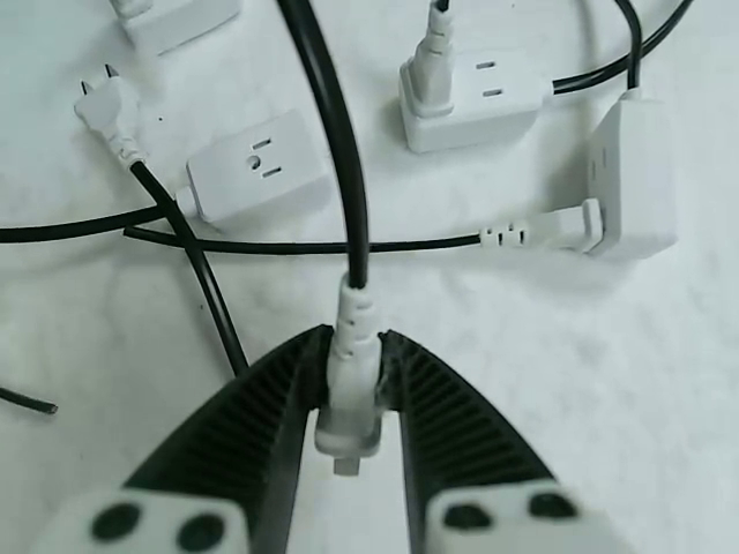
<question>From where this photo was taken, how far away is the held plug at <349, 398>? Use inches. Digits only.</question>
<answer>4.8</answer>
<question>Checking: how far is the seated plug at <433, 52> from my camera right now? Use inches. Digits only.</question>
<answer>6.4</answer>
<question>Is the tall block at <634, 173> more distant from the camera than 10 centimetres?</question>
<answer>Yes.</answer>
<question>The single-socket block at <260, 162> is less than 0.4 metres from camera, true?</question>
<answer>Yes.</answer>
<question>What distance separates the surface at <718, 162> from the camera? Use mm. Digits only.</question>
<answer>190</answer>
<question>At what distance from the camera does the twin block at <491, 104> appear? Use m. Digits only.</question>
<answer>0.181</answer>
